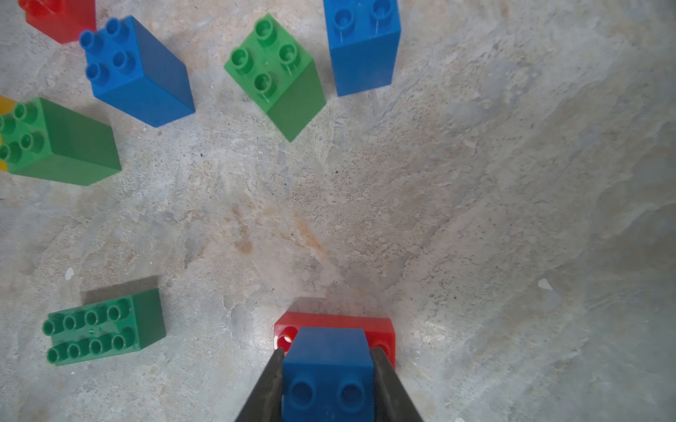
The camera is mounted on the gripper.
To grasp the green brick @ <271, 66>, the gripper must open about 3.1 cm.
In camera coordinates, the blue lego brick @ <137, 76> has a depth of 11.8 cm.
